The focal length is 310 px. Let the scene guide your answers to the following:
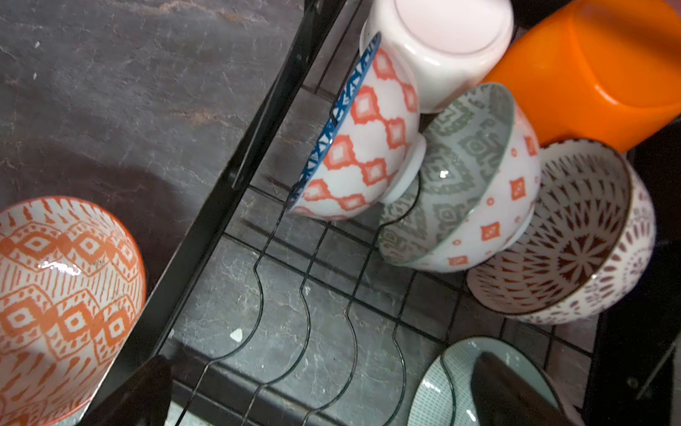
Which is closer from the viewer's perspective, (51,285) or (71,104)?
(51,285)

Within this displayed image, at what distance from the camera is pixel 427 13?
21.4 centimetres

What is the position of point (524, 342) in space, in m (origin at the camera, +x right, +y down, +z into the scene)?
(0.130, 0.086, 0.238)

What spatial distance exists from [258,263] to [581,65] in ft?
0.773

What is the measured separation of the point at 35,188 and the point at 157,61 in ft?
0.445

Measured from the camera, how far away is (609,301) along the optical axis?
0.554 feet

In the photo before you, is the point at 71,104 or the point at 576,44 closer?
the point at 576,44

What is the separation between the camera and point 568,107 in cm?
20.5

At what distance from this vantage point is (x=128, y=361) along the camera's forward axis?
160 millimetres

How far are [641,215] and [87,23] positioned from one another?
414 millimetres

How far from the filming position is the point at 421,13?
0.214 meters

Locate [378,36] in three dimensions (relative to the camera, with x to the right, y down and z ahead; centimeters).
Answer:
(1.9, -8.6, 15.8)

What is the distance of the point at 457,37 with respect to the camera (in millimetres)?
214

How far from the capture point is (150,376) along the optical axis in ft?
0.282

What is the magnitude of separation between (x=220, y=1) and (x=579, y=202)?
33.7 centimetres

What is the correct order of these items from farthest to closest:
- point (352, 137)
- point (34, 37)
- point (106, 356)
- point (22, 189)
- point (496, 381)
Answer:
point (34, 37) > point (22, 189) > point (106, 356) > point (352, 137) > point (496, 381)

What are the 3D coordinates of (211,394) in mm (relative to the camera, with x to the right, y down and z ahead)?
(-90, 118, 216)

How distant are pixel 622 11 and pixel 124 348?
1.125 ft

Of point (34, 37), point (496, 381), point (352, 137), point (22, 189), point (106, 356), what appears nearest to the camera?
point (496, 381)

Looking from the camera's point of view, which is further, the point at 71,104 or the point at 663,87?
the point at 71,104

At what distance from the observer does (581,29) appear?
197mm

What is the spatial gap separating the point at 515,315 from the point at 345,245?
0.391 ft

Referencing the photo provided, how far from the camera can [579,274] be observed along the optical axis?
0.214 metres
